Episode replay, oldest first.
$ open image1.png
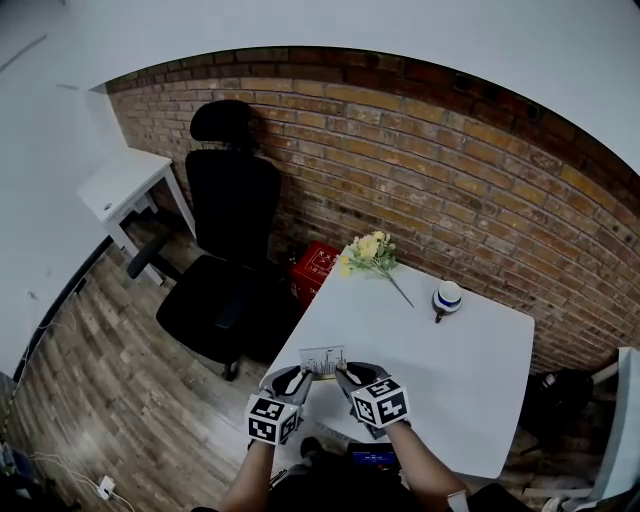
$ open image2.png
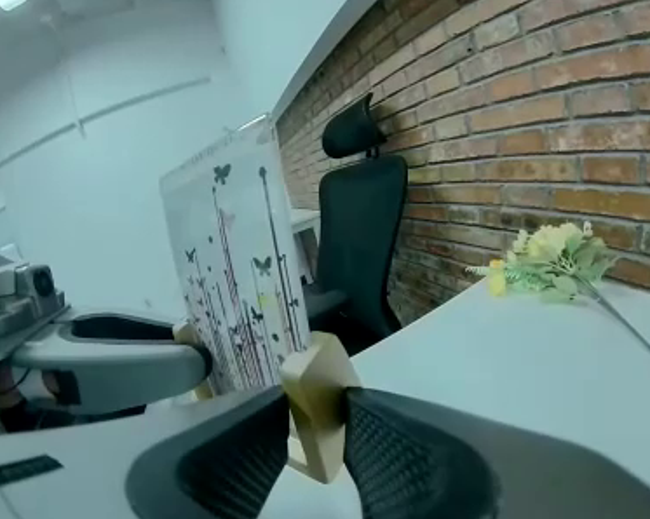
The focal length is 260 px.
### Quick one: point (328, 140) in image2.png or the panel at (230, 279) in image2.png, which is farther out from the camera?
Point (328, 140) in image2.png.

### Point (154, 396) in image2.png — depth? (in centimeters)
10.4 cm.

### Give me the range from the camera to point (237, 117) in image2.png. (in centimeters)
217.1 cm.

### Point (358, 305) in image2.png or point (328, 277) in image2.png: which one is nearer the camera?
Point (358, 305) in image2.png.

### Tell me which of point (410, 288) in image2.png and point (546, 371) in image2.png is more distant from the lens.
Point (410, 288) in image2.png.

